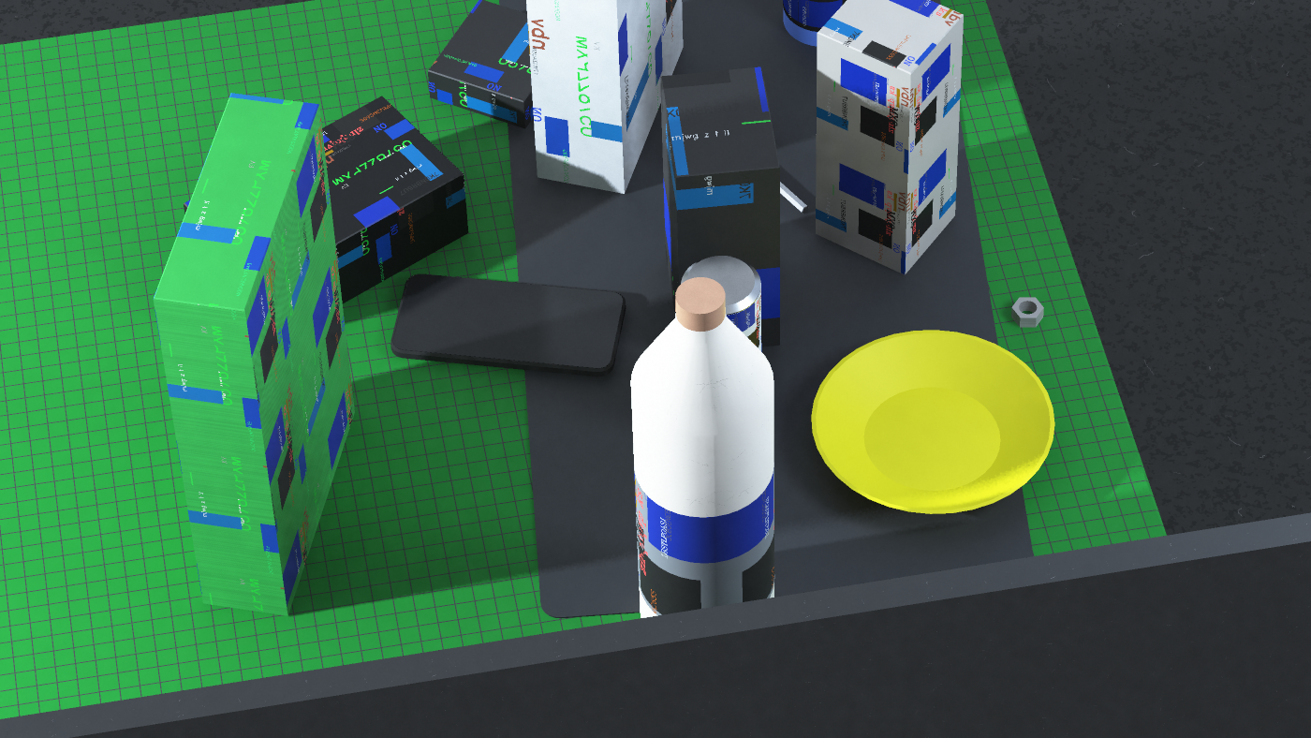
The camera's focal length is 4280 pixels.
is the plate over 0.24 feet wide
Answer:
yes
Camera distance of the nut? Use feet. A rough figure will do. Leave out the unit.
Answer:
10
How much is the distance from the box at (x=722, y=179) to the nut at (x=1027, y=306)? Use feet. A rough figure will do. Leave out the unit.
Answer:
1
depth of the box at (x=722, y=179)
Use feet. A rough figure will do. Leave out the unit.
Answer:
9
